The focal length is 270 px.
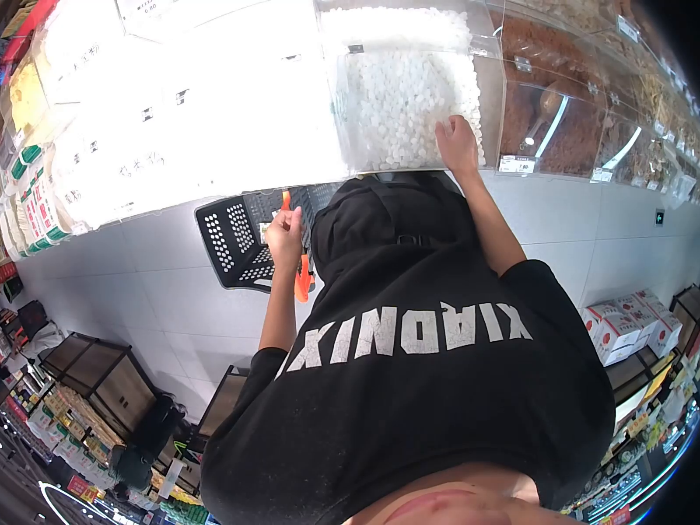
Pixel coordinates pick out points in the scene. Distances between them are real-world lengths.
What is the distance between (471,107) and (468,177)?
8.13 inches

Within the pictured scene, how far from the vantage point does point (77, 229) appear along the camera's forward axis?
0.591 metres

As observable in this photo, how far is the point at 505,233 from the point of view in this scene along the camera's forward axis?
1.352 feet

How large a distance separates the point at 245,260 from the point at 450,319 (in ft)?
3.785

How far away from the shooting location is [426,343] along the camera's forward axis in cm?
23.2

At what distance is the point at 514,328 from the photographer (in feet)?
0.749

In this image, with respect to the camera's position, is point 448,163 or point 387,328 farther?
point 448,163

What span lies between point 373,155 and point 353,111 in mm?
103

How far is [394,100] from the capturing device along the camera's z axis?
0.508 m

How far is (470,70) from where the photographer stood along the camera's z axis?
0.452 meters

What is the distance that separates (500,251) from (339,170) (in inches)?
13.41

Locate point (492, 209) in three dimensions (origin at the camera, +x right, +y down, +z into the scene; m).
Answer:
(0.261, -0.095, 0.435)

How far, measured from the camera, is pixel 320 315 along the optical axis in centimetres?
29.3

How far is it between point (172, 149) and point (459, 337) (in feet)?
2.017

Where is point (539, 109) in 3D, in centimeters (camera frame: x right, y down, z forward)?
(45.4, -34.7, 43.2)

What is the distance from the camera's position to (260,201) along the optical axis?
4.520 ft

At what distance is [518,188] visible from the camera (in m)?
1.367

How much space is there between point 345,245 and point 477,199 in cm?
26.1

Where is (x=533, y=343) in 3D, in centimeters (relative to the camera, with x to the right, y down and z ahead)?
(18.6, 7.9, 21.3)
